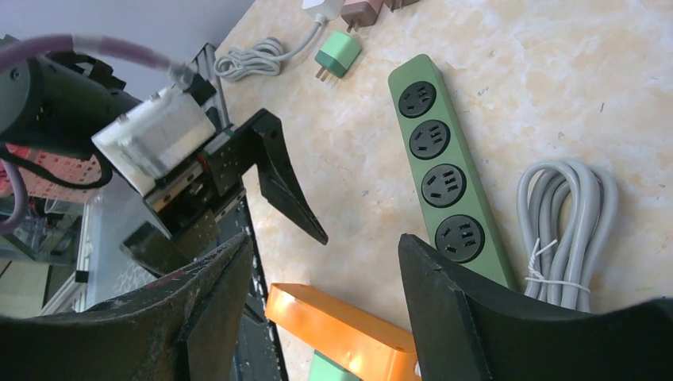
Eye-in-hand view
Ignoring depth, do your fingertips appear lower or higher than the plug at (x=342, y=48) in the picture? The fingertips are lower in the picture.
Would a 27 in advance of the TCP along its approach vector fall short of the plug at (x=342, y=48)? no
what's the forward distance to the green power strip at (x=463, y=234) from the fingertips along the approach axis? In the pointing direction, the distance still to close between the jaws and the green power strip is 2.3 in.
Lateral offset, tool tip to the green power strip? The sideways correction needed to align the end effector with the green power strip is 3.8 in right.
